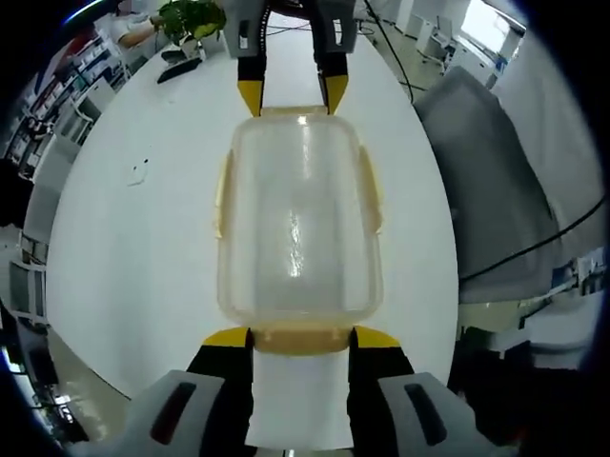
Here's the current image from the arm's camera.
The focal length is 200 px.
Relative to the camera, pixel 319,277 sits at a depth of 18.7 centimeters.
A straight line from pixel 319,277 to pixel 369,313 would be 10.4 centimeters long.
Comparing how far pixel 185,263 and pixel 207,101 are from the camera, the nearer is pixel 185,263.
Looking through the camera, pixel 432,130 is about 33.2 centimeters away.
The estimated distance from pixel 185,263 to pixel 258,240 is 14.6 centimeters.
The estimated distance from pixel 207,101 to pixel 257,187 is 34.1 centimeters.
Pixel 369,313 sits 23.5 centimeters from the camera.
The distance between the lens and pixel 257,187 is 21.4 centimeters.
